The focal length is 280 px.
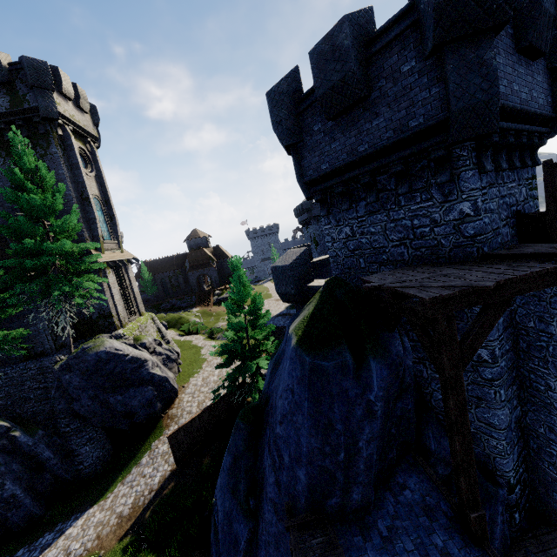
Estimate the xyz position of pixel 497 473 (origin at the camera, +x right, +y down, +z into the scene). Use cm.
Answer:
(590, 527, 751)

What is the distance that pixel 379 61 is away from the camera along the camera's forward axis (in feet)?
22.0

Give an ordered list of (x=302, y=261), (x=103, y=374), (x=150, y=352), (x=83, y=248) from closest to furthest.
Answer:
1. (x=302, y=261)
2. (x=83, y=248)
3. (x=103, y=374)
4. (x=150, y=352)

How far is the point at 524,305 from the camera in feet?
23.2

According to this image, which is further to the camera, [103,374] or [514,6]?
[103,374]

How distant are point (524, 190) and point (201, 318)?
148 feet

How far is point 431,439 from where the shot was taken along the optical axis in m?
8.15

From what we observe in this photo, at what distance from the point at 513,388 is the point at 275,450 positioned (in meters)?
6.85

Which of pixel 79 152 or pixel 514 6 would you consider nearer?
pixel 514 6

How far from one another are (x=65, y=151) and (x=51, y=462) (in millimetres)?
21691

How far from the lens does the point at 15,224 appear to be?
14.5 metres

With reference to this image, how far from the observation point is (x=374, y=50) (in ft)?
21.8

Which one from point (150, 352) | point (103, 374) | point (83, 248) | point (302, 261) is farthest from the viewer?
point (150, 352)

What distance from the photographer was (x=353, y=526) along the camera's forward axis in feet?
20.6

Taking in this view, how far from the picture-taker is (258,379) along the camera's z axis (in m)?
17.7

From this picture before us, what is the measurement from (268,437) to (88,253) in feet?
66.0

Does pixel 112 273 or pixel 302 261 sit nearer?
pixel 302 261

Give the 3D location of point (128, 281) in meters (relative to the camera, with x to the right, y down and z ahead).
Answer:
(-14.15, 0.29, 26.25)

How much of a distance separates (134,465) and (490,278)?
2120 cm

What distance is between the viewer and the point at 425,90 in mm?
6098

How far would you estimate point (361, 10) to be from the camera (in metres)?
6.88

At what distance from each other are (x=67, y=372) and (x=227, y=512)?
13.0 metres

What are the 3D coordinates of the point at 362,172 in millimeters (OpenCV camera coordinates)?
(2395, -3015, 7941)
